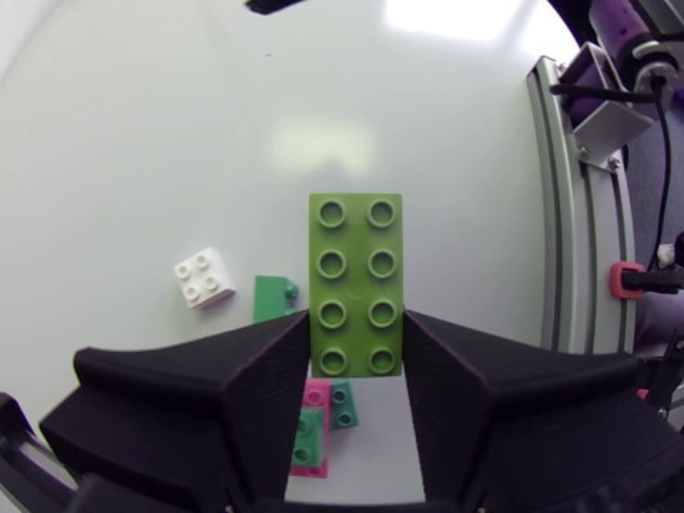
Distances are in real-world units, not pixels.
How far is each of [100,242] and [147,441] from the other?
260 millimetres

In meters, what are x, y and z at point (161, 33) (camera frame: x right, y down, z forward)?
(-0.216, -0.254, 0.268)

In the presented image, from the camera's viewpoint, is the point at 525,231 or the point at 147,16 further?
the point at 147,16

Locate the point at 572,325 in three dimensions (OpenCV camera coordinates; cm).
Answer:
(15.7, 5.1, 17.8)

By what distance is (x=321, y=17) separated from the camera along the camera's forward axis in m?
0.268

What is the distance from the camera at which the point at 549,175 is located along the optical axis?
0.737 ft

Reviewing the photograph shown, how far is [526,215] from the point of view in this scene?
0.231 m

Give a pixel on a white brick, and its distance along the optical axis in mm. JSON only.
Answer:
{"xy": [203, 278], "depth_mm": 202}

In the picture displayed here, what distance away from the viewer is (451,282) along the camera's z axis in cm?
22.2

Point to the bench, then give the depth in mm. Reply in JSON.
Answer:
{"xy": [127, 143], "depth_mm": 241}

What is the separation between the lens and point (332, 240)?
0.105 m

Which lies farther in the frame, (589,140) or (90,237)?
(90,237)

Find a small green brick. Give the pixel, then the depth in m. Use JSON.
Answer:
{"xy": [274, 297], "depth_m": 0.189}

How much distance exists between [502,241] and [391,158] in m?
0.107

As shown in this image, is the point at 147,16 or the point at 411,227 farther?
the point at 147,16

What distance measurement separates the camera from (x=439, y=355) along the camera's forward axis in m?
0.069

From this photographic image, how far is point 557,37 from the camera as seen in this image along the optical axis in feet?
0.900

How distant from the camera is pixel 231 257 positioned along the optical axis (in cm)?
22.4

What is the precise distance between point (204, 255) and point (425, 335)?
0.166m

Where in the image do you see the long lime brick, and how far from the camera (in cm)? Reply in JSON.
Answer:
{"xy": [355, 285], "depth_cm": 10.5}

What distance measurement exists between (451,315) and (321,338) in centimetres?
14.1
